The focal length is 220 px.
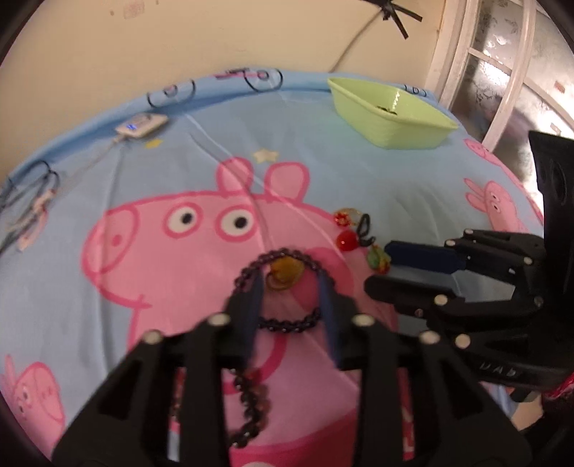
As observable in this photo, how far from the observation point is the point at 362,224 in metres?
0.166

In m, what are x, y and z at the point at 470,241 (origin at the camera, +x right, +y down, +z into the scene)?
(0.126, 0.006, 0.115)

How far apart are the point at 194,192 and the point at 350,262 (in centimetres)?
13.9

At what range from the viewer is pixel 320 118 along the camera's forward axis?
0.948 ft

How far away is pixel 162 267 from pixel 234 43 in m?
0.372

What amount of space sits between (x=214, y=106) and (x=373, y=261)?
1.045 ft

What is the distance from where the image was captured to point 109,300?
0.372 ft

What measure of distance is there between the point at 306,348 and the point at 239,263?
0.223 feet

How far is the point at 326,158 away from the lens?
8.75 inches

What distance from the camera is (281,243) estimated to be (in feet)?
0.506

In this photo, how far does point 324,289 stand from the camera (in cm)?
10.4

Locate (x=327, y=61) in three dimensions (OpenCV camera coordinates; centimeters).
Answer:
(8.5, -35.9, 35.7)

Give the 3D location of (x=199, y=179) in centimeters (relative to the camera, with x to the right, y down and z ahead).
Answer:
(-8.0, -4.9, 18.9)

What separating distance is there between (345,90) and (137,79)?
0.332 metres

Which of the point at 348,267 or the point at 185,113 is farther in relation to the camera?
the point at 185,113

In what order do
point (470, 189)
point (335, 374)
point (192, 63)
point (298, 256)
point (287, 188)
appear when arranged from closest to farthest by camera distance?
point (335, 374) → point (298, 256) → point (287, 188) → point (470, 189) → point (192, 63)

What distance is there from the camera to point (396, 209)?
0.603 ft

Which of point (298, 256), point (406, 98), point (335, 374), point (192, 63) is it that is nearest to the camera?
point (335, 374)

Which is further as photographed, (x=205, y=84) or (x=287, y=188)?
(x=205, y=84)

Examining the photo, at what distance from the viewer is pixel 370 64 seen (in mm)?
388

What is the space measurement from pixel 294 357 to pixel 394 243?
99mm

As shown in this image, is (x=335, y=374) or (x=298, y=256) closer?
(x=335, y=374)

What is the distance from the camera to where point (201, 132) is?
0.246 m
